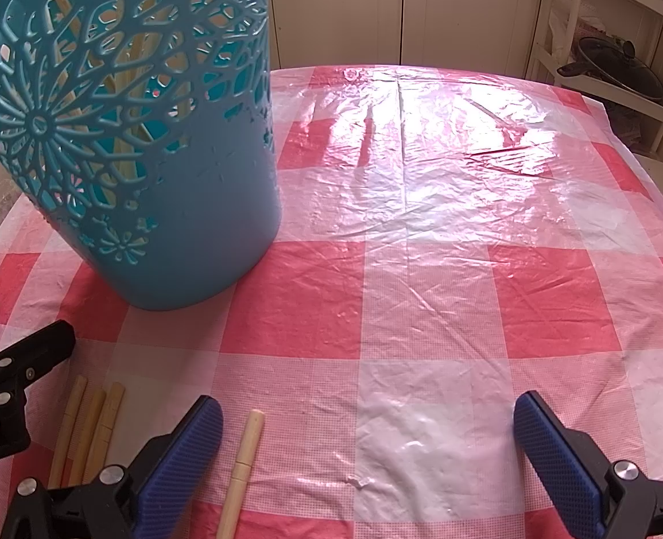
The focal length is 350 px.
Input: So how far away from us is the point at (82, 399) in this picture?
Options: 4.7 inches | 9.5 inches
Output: 4.7 inches
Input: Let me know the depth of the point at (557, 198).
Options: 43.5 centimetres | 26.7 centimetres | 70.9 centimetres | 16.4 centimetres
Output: 16.4 centimetres
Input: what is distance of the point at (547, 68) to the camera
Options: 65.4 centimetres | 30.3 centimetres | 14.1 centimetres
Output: 65.4 centimetres
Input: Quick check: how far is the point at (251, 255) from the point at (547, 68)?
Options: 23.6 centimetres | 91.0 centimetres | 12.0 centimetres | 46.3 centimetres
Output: 91.0 centimetres
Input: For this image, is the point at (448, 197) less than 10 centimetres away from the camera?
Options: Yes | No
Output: No
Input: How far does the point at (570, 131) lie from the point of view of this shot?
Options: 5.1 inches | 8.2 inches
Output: 8.2 inches
